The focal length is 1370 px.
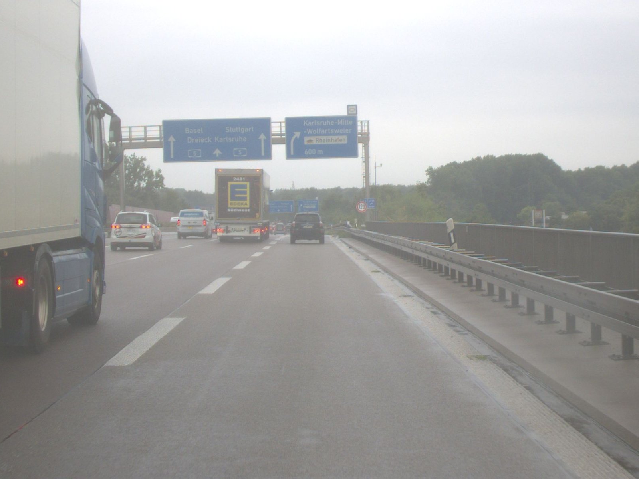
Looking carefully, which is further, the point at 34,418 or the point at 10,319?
the point at 10,319

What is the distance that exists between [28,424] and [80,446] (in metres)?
0.94

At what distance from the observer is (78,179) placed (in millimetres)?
15952

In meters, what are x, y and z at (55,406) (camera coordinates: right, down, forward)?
(-1.94, 1.22, 10.05)

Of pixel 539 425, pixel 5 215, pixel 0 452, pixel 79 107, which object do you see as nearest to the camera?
pixel 0 452

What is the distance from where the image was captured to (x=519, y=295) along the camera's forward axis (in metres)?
20.1

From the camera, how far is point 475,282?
24172mm

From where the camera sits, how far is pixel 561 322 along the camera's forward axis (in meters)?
15.7

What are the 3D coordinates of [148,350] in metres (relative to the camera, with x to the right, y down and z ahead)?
(-1.75, 1.13, 14.00)

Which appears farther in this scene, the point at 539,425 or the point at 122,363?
the point at 122,363

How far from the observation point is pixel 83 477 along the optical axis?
7.47 m

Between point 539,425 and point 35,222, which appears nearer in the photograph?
point 539,425

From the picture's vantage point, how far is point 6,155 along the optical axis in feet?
38.9

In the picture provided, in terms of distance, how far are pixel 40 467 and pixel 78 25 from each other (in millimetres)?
9193

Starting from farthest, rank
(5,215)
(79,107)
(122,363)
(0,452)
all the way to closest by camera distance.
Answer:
(79,107) > (122,363) > (5,215) > (0,452)

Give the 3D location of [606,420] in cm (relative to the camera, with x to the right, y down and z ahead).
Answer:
(195, 123, 929)

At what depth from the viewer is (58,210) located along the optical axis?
46.5 feet

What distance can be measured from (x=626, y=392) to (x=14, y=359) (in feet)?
19.9

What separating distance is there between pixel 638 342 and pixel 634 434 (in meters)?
3.93

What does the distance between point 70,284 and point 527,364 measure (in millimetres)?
5461

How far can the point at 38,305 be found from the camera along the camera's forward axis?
13592mm

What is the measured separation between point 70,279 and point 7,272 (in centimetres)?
271

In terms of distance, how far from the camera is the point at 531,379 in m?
11.6
